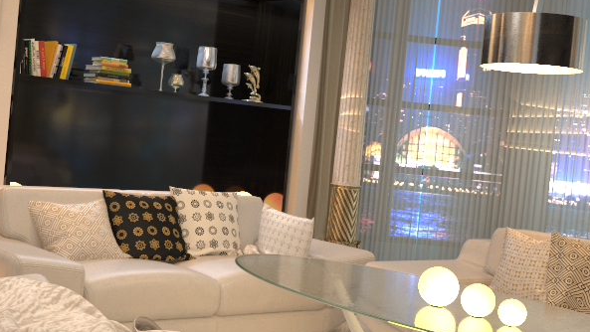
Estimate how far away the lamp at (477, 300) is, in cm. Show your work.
Opposite edges: (460, 300), (495, 300)
Real size ~ 12.3 cm
Size in pixels = 495 - 460 = 35 px
Focal length ~ 880 px
Depth = focal length * real size / size in pixels = 880 * 12.3 / 35 = 309.3 cm
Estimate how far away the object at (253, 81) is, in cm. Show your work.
Opposite edges: (251, 65), (252, 101)
Real size ~ 29.6 cm
Size in pixels = sqrt((252 - 251)**2 + (101 - 65)**2) = 36 px
Depth = focal length * real size / size in pixels = 880 * 29.6 / 36 = 723.6 cm
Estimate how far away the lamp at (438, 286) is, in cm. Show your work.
Opposite edges: (417, 286), (459, 286)
Real size ~ 15.1 cm
Size in pixels = 459 - 417 = 42 px
Depth = focal length * real size / size in pixels = 880 * 15.1 / 42 = 316.4 cm
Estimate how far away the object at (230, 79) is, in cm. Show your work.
Opposite edges: (232, 63), (228, 99)
Real size ~ 29.7 cm
Size in pixels = sqrt((232 - 228)**2 + (99 - 63)**2) = 36 px
Depth = focal length * real size / size in pixels = 880 * 29.7 / 36 = 726.0 cm
